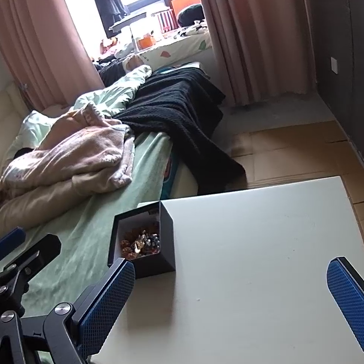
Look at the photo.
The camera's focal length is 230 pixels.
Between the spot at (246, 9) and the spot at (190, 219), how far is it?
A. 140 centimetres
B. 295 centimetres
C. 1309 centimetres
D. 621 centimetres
A
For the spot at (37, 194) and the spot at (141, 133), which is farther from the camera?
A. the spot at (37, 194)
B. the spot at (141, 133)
B
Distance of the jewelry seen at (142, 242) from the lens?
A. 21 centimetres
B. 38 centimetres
B
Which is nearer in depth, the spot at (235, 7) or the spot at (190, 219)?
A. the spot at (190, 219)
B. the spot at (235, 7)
A
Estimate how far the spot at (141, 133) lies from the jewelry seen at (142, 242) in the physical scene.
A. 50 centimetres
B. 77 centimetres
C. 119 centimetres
A
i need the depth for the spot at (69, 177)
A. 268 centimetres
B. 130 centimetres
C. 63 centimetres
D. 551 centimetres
C
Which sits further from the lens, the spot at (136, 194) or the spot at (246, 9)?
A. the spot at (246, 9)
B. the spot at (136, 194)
A
